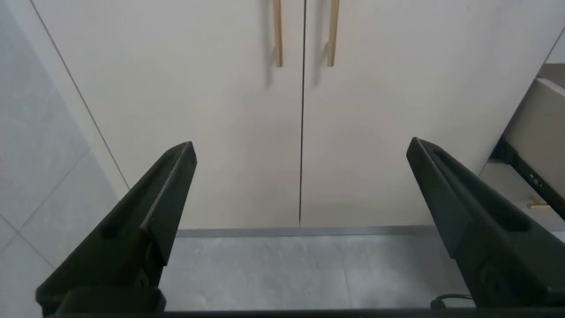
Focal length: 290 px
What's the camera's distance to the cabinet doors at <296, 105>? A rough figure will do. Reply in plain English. 0.54 m or so.
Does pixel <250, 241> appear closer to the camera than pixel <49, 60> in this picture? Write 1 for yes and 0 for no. 0
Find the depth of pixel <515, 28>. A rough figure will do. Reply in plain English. Roughly 0.45 m.
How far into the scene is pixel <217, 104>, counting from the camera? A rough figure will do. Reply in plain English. It's 0.54 m away.
